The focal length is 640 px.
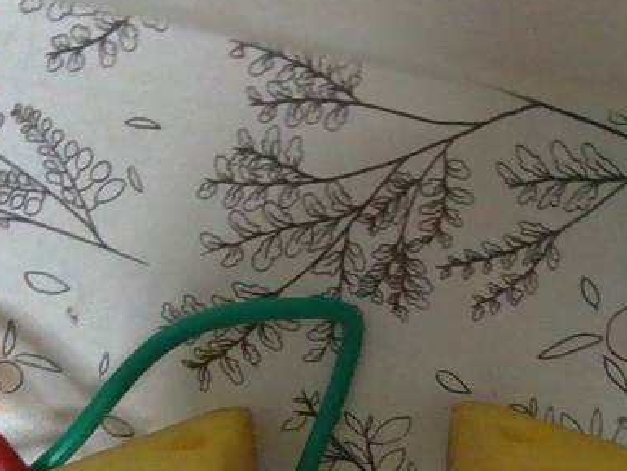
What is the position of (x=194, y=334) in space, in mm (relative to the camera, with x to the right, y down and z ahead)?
(-17, 14, 94)

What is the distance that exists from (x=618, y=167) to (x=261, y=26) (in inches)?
2.13

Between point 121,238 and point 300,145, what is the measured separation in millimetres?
29

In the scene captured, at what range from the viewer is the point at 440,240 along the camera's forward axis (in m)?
0.09

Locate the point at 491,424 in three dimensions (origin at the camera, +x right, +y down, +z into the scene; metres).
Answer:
(0.023, 0.024, 0.082)

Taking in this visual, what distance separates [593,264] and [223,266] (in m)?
0.05

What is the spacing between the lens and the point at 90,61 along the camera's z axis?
0.294ft

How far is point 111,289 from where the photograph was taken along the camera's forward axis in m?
0.09

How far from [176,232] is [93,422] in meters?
0.03

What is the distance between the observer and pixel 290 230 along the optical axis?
0.09 meters

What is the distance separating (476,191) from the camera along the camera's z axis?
89 mm

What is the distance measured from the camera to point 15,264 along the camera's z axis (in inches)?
3.72

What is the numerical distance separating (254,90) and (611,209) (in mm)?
54

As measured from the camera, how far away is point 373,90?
0.09 m

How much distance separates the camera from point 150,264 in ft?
0.31

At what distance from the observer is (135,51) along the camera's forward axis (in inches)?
3.51

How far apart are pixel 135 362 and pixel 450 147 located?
2.16 inches

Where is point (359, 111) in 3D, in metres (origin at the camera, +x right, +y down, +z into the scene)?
(0.006, -0.017, 0.089)
